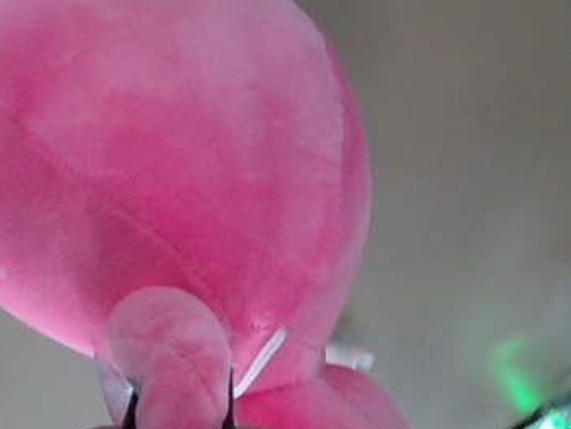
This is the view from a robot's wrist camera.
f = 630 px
**Question:** Is pixel [381, 189] farther from the camera than pixel [131, 50], or is it the other way around?
**Answer:** pixel [381, 189]

**Question:** distance camera pixel [58, 294]
Report lengths in mm.
**Answer:** 159 millimeters

**Question:** Pixel [520, 234] and pixel [257, 291]: which one is nearer to the camera?
**Answer:** pixel [257, 291]

**Question:** Camera distance of pixel [173, 47]? Report lengths in mm.
**Answer:** 170 millimeters

**Question:** I need the actual distance from pixel [257, 291] to pixel [381, 189], not the on-screen one. Report lengths in mm.
**Answer:** 374 millimeters

**Question:** Please give distance of pixel [407, 65] from pixel [173, 47]. Report lengths in mm.
**Answer:** 293 millimeters

**Question:** Checking: how far is pixel [407, 65] from my camera right now? Report lengths in mm.
**Answer:** 433 millimeters

**Question:** How far does pixel [131, 50] sit from pixel [520, 234]? Report lengths in mm.
**Answer:** 581 millimeters

